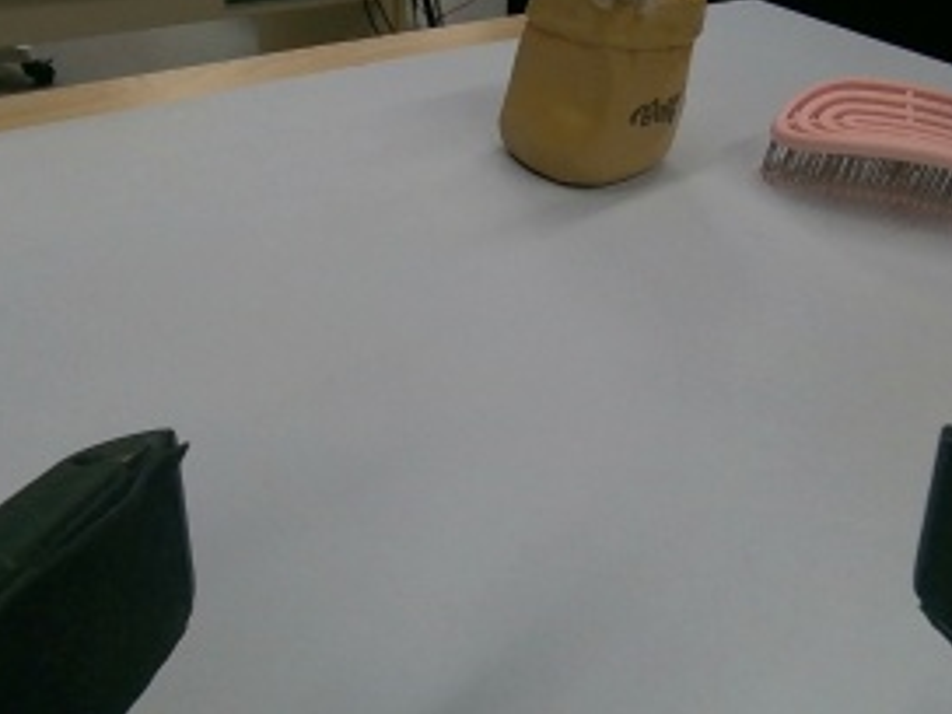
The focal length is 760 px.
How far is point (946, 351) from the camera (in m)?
0.273
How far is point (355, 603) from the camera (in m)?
0.174
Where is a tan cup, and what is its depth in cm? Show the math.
Pixel: (600, 96)
Edge pixels: (517, 59), (683, 99)
Size in the image = sqrt((683 - 517)^2 + (99 - 59)^2) = 171 px
True size ≈ 7.5 cm
Distance = focal length * true size / size in the image = 760 * 7.5 / 171 = 33.3 cm
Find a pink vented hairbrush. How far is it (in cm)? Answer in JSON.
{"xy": [904, 138], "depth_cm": 34.4}
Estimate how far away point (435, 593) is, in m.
0.178
